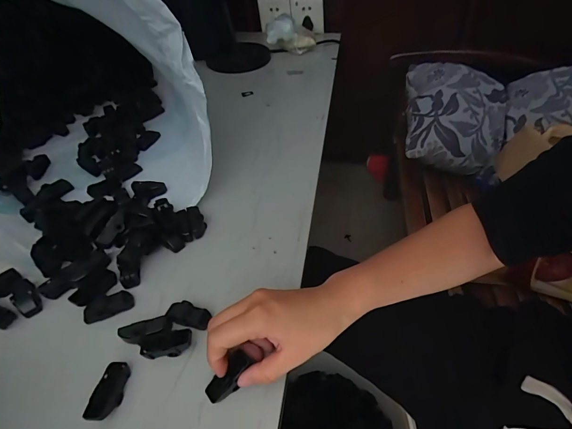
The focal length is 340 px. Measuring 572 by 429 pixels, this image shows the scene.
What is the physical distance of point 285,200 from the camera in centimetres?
45.7

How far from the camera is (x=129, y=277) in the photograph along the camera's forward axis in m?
0.388

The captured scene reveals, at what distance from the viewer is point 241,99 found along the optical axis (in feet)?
2.260

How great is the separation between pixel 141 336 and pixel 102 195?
239 millimetres

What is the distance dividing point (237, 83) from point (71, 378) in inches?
22.91

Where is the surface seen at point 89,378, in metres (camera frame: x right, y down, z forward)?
(-0.182, 0.154, 0.334)

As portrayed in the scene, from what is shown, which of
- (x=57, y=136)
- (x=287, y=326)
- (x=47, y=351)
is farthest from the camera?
(x=57, y=136)

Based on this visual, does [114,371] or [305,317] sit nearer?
[305,317]

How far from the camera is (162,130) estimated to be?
2.107ft

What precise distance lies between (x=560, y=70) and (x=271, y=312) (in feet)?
3.106

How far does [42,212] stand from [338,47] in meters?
0.716

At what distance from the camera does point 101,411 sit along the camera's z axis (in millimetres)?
292

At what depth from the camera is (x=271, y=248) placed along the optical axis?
1.347 feet

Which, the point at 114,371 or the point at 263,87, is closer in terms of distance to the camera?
the point at 114,371

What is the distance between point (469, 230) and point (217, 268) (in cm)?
28.3

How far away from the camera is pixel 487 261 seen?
33.5 cm

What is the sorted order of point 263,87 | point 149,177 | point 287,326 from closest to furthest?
point 287,326 < point 149,177 < point 263,87

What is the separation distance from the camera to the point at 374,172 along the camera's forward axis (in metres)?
1.232

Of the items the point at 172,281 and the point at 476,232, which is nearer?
the point at 476,232

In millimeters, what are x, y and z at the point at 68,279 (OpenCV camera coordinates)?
(-233, 71, 388)

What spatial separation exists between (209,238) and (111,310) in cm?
12.7

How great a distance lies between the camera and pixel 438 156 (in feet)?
2.364

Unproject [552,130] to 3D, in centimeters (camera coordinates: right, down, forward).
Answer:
(45.9, -14.4, 54.1)
